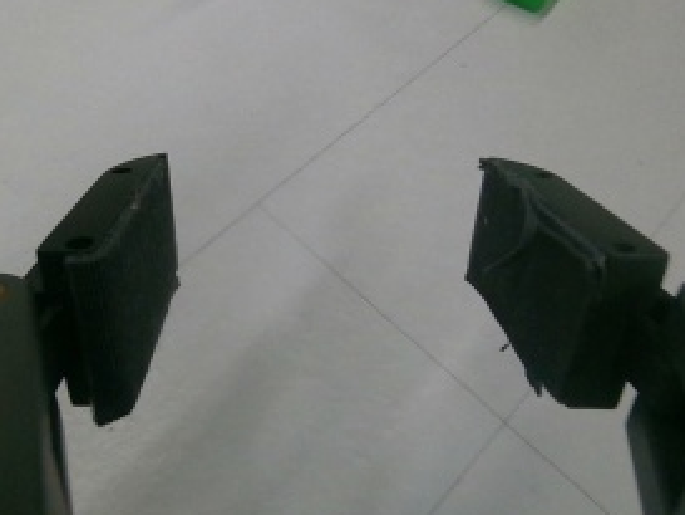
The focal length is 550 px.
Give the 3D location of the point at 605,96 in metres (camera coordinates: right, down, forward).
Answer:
(0.091, -0.056, 0.198)

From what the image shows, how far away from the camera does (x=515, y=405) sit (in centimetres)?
14.5

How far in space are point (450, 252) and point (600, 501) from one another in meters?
0.072

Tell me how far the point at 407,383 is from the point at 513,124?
98 millimetres

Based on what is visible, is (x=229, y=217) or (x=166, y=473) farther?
(x=229, y=217)

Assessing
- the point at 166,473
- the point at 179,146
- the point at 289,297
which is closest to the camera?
the point at 166,473

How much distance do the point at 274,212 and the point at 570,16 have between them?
0.142 meters

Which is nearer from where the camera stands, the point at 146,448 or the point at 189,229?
the point at 146,448

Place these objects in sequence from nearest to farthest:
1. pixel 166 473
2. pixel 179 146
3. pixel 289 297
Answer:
pixel 166 473 → pixel 289 297 → pixel 179 146

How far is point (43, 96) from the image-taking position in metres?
0.182

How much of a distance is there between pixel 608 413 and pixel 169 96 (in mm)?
165

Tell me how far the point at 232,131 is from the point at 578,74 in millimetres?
125

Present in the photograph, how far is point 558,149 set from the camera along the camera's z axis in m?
0.185

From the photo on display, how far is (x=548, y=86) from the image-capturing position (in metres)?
0.198

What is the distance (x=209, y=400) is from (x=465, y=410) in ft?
0.216

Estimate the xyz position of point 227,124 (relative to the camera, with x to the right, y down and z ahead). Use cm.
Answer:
(-4.0, -4.5, 18.2)

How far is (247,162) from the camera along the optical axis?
0.175m

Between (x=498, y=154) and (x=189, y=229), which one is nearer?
(x=189, y=229)

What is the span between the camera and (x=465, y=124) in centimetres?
18.9

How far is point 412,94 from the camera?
0.194 m

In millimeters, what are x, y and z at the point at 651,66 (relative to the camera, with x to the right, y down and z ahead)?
(111, -69, 206)

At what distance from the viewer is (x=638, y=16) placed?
21.9 cm

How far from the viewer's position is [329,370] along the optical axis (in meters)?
0.146
